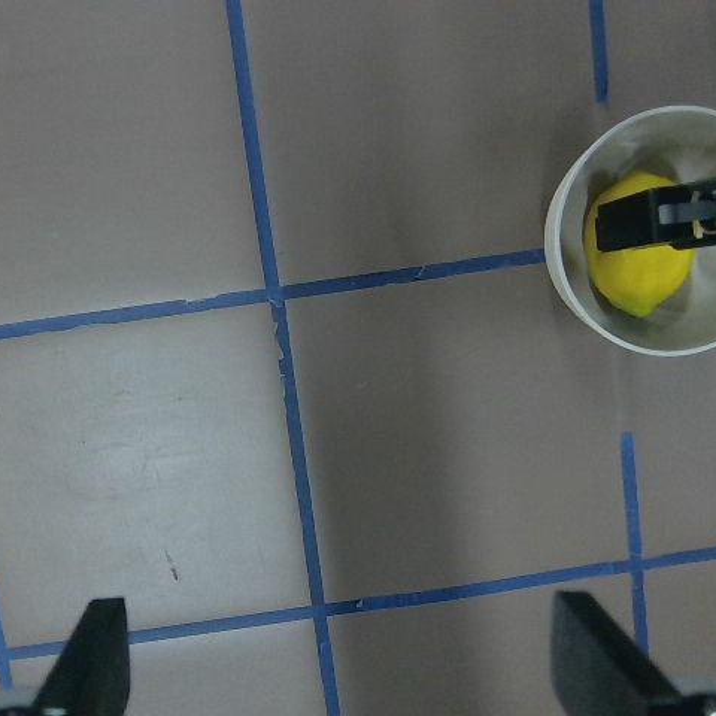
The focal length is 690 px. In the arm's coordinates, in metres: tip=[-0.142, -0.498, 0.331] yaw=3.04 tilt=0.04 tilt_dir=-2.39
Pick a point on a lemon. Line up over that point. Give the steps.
Lemon: pixel (637, 279)
Spot straight below the gripper: (289, 401)
Error right in the image ≈ 0.221 m
Error up in the image ≈ 0.080 m
Image right, in the arm's axes = (cos(yaw), sin(yaw)) = (cos(3.04), sin(3.04)) = (-0.995, 0.101)
Image up, in the arm's axes = (-sin(yaw), cos(yaw)) = (-0.101, -0.995)
Move = error right × image right + error up × image up = 0.221 × (-0.995, 0.101) + 0.080 × (-0.101, -0.995) = (-0.228, -0.057) m
Goal = tip + move = (-0.142, -0.498) + (-0.228, -0.057) = (-0.370, -0.555) m
Length of the move = √((-0.228)² + (-0.057)²) = 0.235 m
Already lined up (within 0.02 m)? 0.235 ≥ 0.02, so no
